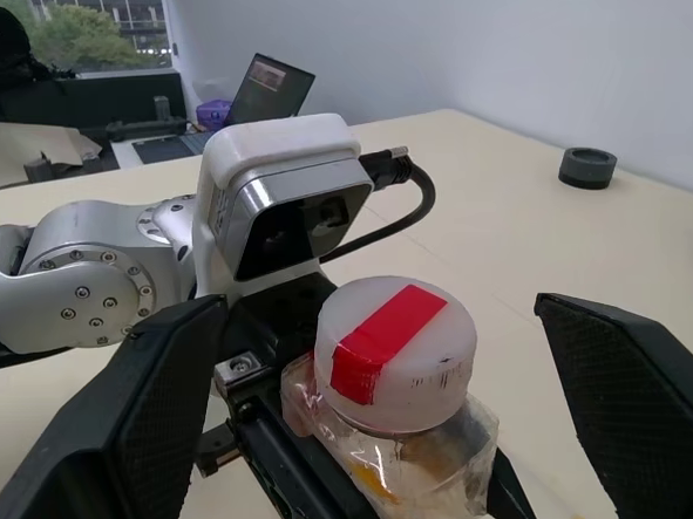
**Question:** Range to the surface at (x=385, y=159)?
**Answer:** About 0.168m from the camera.

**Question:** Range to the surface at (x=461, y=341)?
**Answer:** About 0.103m from the camera.

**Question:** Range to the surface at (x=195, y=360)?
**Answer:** About 0.083m from the camera.

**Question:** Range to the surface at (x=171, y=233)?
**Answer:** About 0.196m from the camera.

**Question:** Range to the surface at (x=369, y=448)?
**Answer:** About 0.108m from the camera.

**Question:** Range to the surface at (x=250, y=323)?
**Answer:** About 0.156m from the camera.

